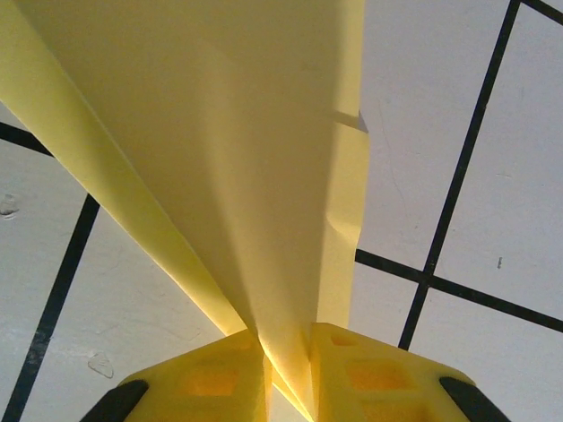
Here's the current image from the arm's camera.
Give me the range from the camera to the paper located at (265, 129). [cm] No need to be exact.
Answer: 10
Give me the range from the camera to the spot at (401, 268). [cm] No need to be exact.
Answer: 11
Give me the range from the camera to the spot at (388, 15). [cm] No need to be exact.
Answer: 11
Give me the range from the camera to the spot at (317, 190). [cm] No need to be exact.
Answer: 10
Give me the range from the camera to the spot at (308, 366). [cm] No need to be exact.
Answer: 10
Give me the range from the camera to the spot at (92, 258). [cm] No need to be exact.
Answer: 9
